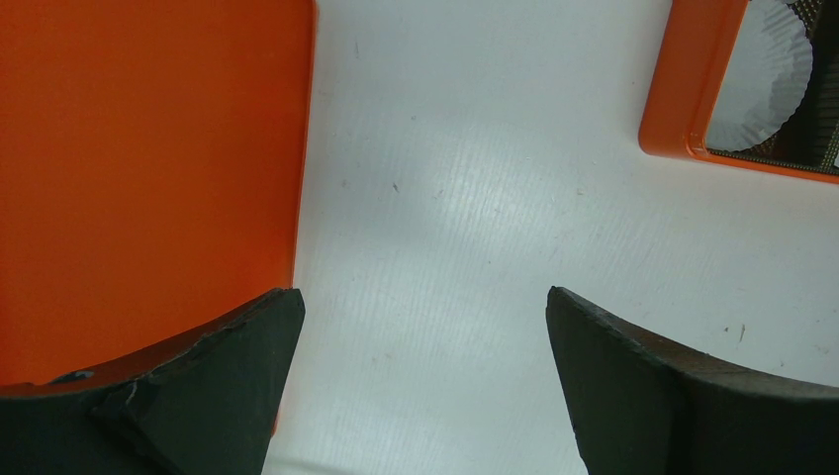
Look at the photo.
Need the left-right offset of the orange lid at x=155, y=88 wrt the fingertips. No need to be exact.
16 cm to the left
The orange lid at x=155, y=88: still ahead of the fingertips after they advance 9 cm in the direction they face? Reply YES or NO.
YES
